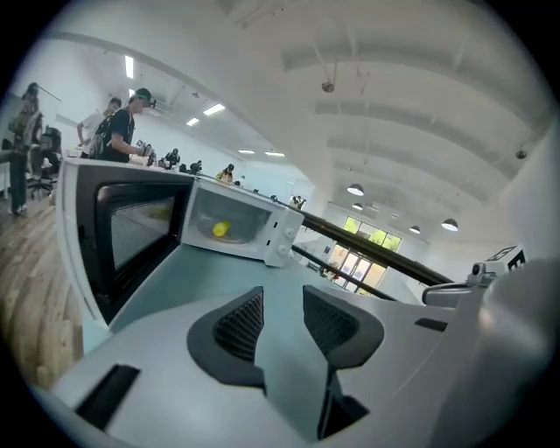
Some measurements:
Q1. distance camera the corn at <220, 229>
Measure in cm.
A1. 49.3 cm

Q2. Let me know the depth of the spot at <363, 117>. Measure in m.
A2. 2.316 m

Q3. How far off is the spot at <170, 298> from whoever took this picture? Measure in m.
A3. 0.219 m

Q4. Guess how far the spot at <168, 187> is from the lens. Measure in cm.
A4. 23.4 cm

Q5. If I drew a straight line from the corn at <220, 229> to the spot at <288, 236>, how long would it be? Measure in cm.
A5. 27.0 cm

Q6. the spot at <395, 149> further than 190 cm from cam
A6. yes

